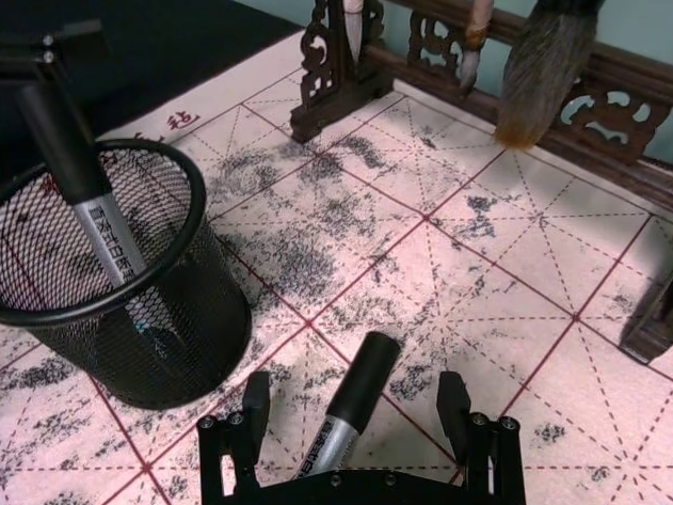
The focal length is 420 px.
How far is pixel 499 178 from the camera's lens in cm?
28.4

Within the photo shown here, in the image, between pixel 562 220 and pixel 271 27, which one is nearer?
pixel 562 220

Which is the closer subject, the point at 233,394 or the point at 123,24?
the point at 233,394

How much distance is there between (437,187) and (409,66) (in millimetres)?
79

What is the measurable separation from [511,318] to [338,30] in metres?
0.21

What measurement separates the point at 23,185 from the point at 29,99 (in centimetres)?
3.9

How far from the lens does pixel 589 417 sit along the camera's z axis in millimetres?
190

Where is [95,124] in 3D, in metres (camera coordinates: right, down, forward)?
(-0.203, -0.108, 0.349)

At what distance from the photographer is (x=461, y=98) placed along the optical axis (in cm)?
24.5

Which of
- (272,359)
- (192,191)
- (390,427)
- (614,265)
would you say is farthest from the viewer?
(614,265)

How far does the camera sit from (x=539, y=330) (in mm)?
216

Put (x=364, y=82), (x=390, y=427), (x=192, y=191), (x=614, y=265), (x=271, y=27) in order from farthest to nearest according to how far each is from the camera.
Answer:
(x=271, y=27), (x=364, y=82), (x=614, y=265), (x=390, y=427), (x=192, y=191)

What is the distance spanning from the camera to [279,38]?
41.5 cm

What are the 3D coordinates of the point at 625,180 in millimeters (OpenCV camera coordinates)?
(141, -35, 204)

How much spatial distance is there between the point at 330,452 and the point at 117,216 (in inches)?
5.22

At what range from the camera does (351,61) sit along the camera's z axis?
0.30 metres

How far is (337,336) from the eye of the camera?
22.1 centimetres

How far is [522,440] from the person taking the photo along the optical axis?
0.19 meters

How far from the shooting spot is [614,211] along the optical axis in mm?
261

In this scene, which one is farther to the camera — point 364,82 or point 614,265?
point 364,82

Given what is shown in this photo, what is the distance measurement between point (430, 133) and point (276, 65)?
0.17 meters

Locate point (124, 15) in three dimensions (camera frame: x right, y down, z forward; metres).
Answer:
(-0.243, -0.271, 0.475)

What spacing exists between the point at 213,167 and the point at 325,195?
0.09 m
